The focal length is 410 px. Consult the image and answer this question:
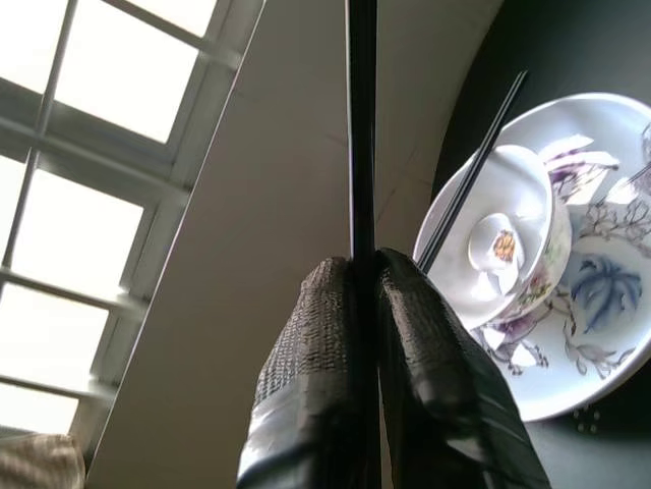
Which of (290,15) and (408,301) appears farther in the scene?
(290,15)

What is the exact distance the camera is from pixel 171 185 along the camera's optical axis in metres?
0.565

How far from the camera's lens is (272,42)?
1.526 ft

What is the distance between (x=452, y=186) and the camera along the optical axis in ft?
1.083

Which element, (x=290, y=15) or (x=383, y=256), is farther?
(x=290, y=15)

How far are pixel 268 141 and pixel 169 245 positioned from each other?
235 millimetres

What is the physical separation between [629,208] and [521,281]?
7.0cm

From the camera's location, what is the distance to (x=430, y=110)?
519mm

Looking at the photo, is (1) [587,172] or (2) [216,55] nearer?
(1) [587,172]

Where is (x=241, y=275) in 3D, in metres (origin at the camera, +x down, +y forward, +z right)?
(0.049, 0.561, -0.116)

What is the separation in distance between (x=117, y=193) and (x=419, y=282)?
59.1 cm

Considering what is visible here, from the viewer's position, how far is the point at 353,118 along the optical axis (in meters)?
0.088

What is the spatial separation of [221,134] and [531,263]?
0.374m

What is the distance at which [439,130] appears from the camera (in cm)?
52.9

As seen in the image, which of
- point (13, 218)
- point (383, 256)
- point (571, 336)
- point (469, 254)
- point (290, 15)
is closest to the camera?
point (383, 256)

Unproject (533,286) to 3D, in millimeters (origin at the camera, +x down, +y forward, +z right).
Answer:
(29, 252, 126)

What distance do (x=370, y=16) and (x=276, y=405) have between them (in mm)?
72

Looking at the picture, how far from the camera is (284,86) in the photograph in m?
0.484

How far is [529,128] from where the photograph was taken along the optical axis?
0.963ft

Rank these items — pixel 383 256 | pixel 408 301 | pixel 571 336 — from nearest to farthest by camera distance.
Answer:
pixel 408 301 < pixel 383 256 < pixel 571 336

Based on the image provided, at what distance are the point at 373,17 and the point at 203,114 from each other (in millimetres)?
520

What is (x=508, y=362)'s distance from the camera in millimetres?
267

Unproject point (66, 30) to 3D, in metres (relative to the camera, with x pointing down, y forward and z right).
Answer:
(-0.255, 0.504, -0.319)
